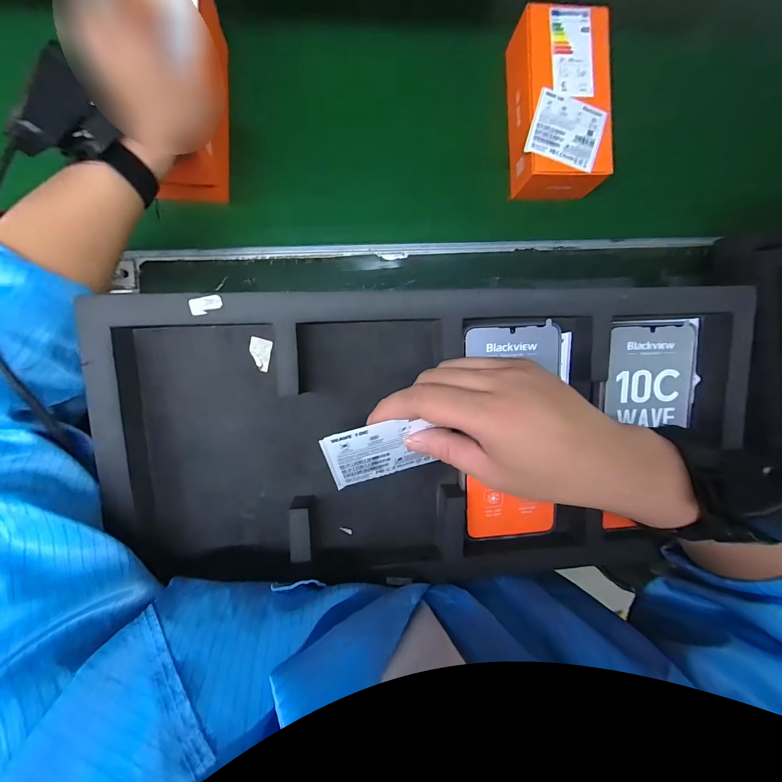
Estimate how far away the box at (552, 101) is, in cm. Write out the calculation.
Edge pixels: (554, 3), (559, 200)
Actual size ≈ 24.4 cm
Size in pixels = √((559 - 554)² + (200 - 3)²) = 197 px
Focal length ≈ 330 px
Distance = focal length · actual size / size in pixels = 330 · 24.4 / 197 = 40.9 cm
